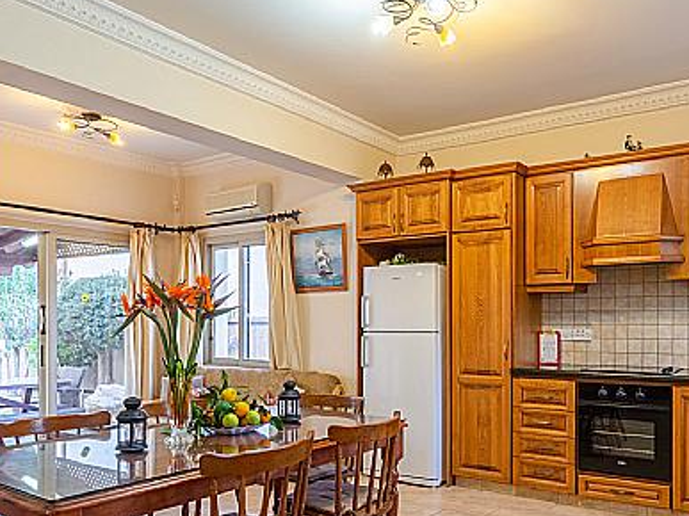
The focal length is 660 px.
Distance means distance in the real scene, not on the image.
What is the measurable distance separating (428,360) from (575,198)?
1.63 metres

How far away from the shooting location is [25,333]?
20.2 ft

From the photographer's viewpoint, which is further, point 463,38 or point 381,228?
point 381,228

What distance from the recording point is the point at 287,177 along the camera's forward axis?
650 centimetres

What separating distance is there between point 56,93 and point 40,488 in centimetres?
229

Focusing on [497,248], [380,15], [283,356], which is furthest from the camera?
[283,356]

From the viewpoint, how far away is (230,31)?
155 inches

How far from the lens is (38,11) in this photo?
346cm

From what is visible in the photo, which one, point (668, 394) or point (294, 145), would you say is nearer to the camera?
point (668, 394)

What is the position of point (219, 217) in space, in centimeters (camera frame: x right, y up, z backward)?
(-125, 39, -694)

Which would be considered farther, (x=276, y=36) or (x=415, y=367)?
(x=415, y=367)

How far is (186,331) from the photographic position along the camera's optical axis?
7.04 metres

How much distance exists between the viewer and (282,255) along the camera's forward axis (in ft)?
20.6

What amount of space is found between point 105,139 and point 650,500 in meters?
5.29

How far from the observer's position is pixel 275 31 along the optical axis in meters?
3.91

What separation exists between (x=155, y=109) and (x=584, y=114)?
10.2 feet

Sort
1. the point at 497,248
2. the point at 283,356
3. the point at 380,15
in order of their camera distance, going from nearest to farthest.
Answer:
the point at 380,15
the point at 497,248
the point at 283,356

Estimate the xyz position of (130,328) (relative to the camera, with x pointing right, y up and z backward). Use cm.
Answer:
(-208, -71, -670)

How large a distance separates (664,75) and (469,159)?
1.71 m

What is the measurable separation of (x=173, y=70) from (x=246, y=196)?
2.56 metres

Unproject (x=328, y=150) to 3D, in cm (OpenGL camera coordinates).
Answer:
(-11, 82, -529)

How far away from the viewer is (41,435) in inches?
128

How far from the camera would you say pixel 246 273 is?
6.89m
